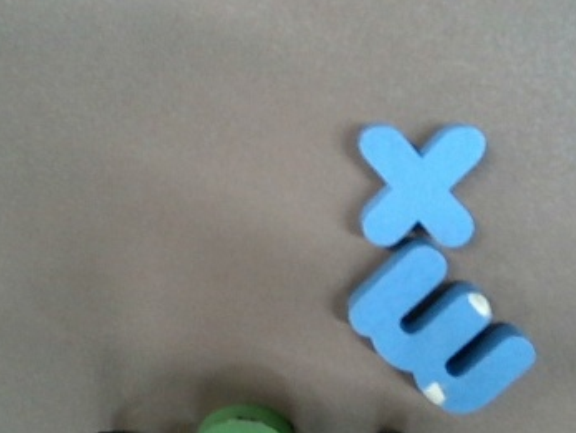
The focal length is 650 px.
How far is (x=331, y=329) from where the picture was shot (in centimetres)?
14.3

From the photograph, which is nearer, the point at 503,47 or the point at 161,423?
the point at 503,47

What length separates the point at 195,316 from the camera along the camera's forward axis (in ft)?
0.472

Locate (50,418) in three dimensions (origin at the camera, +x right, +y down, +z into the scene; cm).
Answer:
(-5.7, 4.8, 15.1)

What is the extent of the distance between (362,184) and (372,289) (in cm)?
2.2

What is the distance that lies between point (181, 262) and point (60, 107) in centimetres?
4.2

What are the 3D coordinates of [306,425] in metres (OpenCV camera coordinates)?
(0.004, 0.049, 0.148)

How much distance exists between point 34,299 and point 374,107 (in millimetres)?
87

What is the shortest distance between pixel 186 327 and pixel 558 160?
0.287 ft

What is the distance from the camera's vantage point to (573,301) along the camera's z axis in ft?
0.452

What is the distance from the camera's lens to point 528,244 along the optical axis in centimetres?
13.6

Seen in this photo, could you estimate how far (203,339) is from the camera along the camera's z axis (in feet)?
0.475

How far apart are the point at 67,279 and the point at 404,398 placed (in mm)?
81

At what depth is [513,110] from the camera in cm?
13.1

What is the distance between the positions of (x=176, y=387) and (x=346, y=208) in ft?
0.188

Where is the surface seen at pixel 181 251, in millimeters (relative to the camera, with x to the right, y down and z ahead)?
(-23, 8, 141)

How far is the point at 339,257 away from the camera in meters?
0.139

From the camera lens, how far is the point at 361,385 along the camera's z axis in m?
0.145

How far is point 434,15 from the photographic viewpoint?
0.128 meters

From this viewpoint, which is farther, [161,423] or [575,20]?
[161,423]
